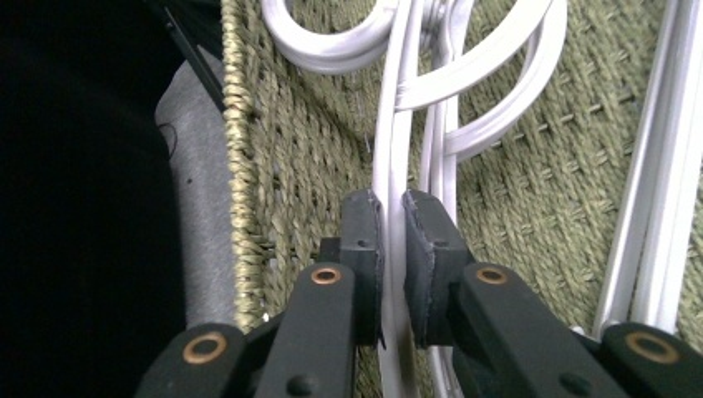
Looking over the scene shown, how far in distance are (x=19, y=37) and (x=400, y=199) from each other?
113.9 cm

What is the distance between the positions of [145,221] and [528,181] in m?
1.047

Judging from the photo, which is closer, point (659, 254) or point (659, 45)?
point (659, 254)

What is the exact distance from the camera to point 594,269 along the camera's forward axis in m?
0.158

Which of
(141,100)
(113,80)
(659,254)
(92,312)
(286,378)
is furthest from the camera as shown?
(141,100)

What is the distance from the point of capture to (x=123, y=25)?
99.0cm

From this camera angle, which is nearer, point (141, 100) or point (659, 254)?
point (659, 254)

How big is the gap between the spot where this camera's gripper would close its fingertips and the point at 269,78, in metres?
0.078

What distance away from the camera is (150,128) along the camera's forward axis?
3.825 ft

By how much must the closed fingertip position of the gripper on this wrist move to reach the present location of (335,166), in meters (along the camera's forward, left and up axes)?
(0.069, 0.018, 0.022)

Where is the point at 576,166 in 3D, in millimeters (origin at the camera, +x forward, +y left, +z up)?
(172, -109, 15)

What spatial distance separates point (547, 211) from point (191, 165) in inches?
47.14

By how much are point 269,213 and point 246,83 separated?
0.048 metres

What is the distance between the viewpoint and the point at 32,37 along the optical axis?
33.51 inches

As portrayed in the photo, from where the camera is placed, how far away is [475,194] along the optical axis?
19.0 centimetres

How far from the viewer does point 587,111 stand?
17.5 centimetres

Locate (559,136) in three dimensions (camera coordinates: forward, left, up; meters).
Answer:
(0.178, -0.104, 0.031)

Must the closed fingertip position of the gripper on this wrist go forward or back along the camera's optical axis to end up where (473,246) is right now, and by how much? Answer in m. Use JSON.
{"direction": "forward", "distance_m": 0.071}

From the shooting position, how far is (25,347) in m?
0.624

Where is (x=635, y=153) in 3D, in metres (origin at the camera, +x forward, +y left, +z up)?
(0.159, -0.127, 0.020)

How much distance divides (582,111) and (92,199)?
40.12 inches

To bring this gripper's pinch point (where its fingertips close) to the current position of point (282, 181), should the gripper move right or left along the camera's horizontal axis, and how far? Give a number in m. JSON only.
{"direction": "left", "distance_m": 0.035}

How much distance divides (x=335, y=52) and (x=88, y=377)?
2.824ft

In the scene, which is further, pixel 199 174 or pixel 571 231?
pixel 199 174

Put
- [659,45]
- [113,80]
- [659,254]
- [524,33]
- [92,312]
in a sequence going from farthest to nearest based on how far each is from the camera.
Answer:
[113,80]
[92,312]
[659,45]
[659,254]
[524,33]

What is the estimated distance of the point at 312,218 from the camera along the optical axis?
0.145m

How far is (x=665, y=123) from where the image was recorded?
15.2cm
